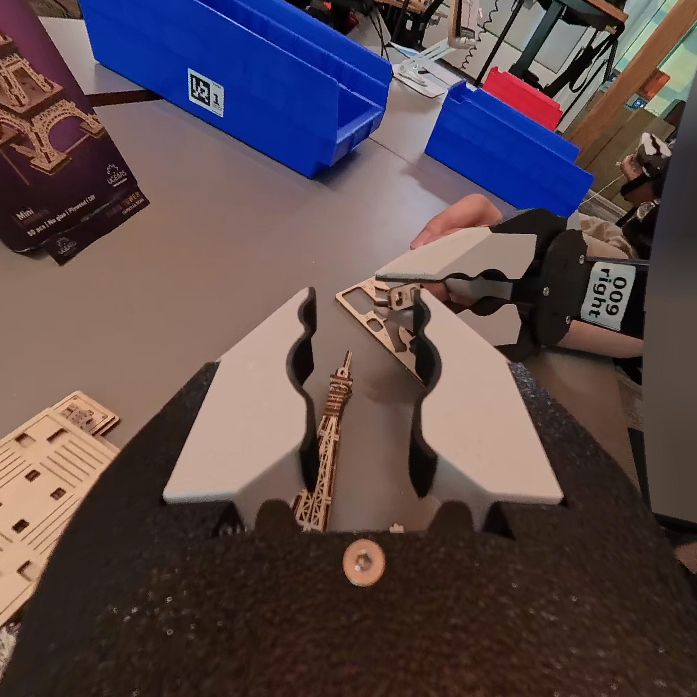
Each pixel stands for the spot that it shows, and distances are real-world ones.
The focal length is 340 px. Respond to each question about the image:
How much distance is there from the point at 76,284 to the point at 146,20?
0.971ft

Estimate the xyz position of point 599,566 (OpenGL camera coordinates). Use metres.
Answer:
(0.039, -0.034, -0.053)

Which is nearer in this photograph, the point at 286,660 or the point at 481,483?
the point at 286,660

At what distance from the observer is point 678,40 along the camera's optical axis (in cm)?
228.4

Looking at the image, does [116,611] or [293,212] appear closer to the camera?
[116,611]

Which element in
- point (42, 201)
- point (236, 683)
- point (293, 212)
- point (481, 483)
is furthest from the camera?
point (293, 212)

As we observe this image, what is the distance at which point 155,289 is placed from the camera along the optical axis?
0.225m

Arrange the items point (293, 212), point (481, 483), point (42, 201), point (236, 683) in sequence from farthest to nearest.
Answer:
point (293, 212) → point (42, 201) → point (481, 483) → point (236, 683)

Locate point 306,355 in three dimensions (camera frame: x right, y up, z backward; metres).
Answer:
(-0.012, -0.002, -0.106)

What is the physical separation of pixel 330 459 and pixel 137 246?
0.646ft

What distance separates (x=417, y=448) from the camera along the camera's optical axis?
2.92 inches

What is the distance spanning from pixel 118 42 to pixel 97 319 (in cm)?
34.0

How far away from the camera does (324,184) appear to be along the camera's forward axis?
0.385m

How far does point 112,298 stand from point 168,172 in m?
0.154

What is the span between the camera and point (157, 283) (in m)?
0.229

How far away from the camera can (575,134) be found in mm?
2847

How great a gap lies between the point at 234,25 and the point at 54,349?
0.310 metres

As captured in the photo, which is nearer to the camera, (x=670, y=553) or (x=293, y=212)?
(x=670, y=553)

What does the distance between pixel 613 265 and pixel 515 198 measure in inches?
17.99

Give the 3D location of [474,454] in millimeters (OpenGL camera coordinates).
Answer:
(26, -21, -70)

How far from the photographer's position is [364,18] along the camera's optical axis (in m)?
3.212

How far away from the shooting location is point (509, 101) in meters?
1.080

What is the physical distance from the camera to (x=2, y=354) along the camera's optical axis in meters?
0.175
